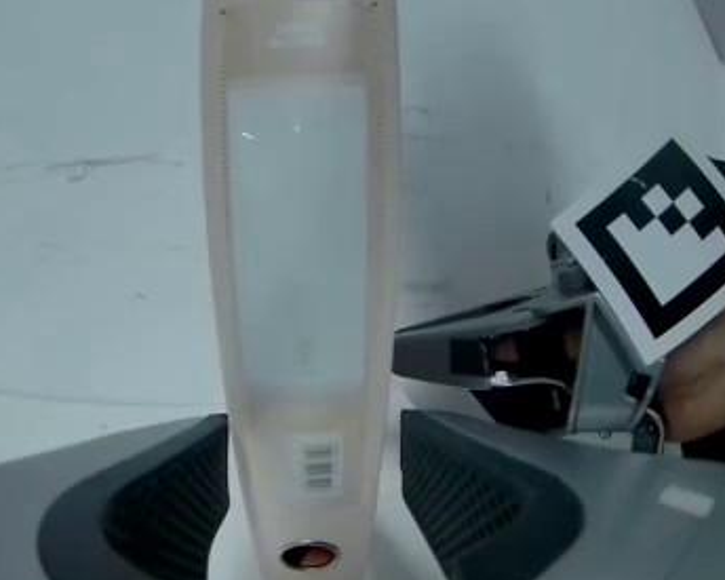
1. How far away from the viewer does point (422, 76) sit?
(A) 59.6 cm (B) 9.5 cm (C) 32.3 cm (D) 17.5 cm
C
2. How far away from the viewer does point (430, 460) sit?
(A) 8.7 cm (B) 5.9 cm
A
3. How far away from the viewer does point (460, 486) sit?
(A) 2.9 cm (B) 7.4 cm (C) 4.7 cm
B
